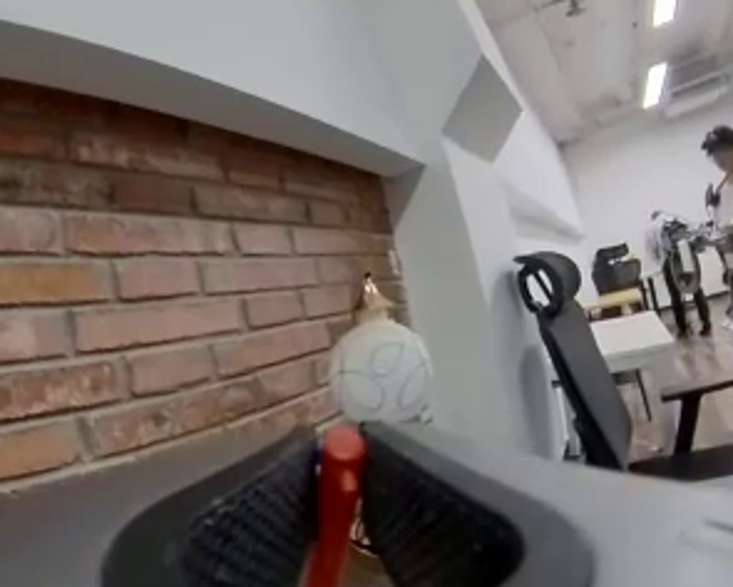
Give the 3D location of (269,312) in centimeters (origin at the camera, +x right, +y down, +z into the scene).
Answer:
(-15.2, 3.1, 57.6)

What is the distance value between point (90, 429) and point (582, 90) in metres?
5.077

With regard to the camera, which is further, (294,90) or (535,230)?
(535,230)

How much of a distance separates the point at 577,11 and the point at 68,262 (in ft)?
11.947

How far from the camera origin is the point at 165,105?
0.405 metres

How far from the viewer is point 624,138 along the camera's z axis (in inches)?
168.81

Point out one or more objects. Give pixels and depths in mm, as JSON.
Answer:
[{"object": "red marker", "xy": [329, 533], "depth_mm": 110}]

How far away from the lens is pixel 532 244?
249.6 centimetres

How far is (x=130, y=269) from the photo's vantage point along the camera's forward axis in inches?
15.97

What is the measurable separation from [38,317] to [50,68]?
27.2cm

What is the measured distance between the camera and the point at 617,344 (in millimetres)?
1387

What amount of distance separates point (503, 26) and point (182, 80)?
3144 millimetres

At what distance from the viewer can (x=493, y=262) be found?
898mm

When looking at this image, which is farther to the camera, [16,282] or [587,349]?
[587,349]

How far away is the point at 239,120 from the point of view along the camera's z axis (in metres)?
0.491

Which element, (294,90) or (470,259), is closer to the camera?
(294,90)

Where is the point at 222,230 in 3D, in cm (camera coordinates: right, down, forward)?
(-21.7, -9.3, 52.9)

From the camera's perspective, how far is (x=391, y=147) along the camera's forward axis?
2.390 feet
